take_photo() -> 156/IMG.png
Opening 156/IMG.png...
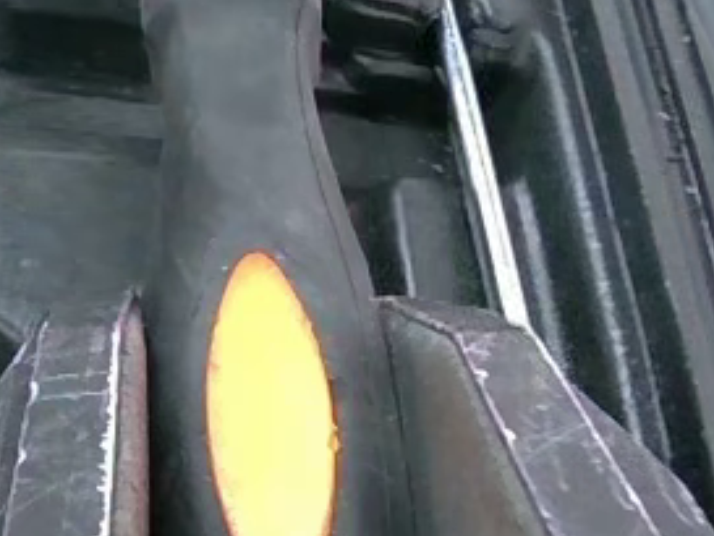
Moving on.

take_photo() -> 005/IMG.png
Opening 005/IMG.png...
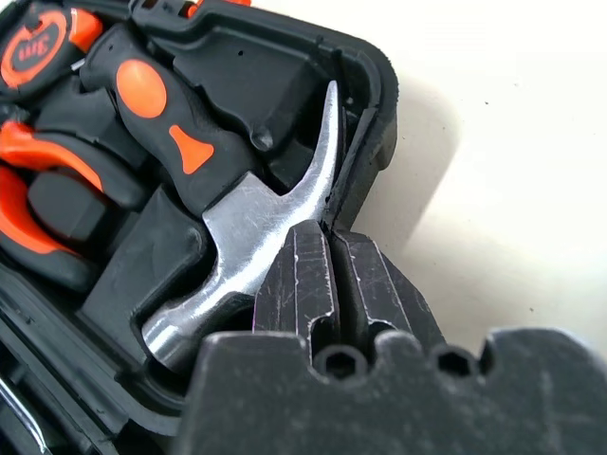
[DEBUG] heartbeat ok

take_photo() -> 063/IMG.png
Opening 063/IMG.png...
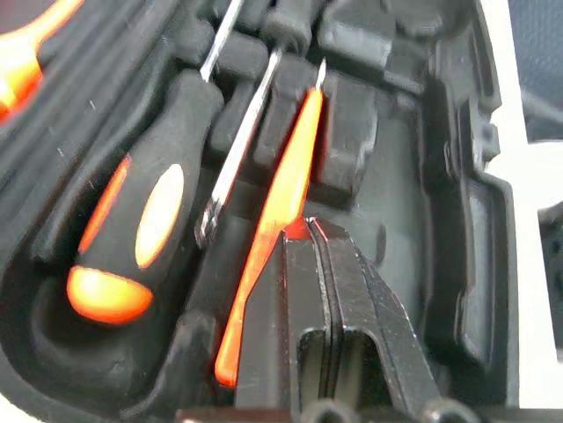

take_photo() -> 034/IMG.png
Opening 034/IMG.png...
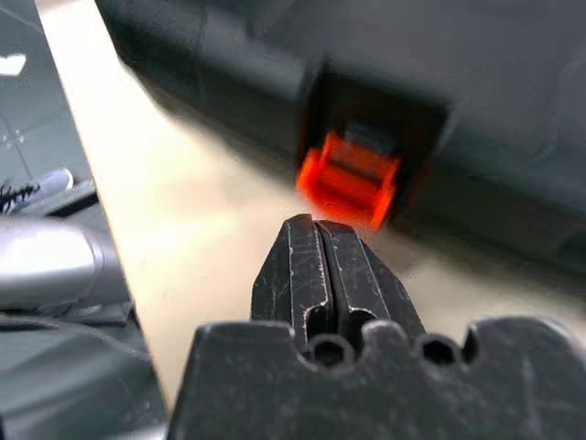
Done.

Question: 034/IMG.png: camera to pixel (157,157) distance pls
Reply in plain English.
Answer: In camera coordinates, pixel (157,157) has a depth of 163 mm.

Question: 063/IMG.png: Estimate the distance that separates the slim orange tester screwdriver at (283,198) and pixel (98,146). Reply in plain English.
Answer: From the slim orange tester screwdriver at (283,198) to pixel (98,146) it is 57 mm.

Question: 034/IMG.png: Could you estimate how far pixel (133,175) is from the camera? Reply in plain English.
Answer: The camera is separated from pixel (133,175) by 160 mm.

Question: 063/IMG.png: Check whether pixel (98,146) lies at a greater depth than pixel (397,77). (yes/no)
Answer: no

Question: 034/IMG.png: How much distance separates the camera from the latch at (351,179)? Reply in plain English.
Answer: From the lens, the latch at (351,179) is about 111 mm away.

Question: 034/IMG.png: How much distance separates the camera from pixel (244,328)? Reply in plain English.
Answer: The estimated depth of pixel (244,328) from the camera is 55 mm.

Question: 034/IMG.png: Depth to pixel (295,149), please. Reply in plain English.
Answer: Relative to the camera, pixel (295,149) sits at a depth of 117 mm.

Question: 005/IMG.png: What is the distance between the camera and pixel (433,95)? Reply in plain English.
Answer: From the lens, pixel (433,95) is about 141 mm away.

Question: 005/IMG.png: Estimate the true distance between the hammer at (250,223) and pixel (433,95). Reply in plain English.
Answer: Measured point to point, the hammer at (250,223) and pixel (433,95) are 86 mm apart.

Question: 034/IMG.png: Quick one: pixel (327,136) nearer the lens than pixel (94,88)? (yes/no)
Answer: yes

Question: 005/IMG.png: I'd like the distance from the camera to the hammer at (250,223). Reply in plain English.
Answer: The hammer at (250,223) has a depth from the camera of 112 mm.

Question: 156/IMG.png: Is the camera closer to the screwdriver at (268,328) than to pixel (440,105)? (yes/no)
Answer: yes

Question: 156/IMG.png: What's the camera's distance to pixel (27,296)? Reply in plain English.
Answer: Measured from the camera, pixel (27,296) is 111 mm away.

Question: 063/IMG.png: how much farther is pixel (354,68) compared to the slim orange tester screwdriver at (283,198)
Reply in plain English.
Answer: The extra depth of pixel (354,68) over the slim orange tester screwdriver at (283,198) is 53 mm.

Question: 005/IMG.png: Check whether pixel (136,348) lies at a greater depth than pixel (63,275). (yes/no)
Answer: no

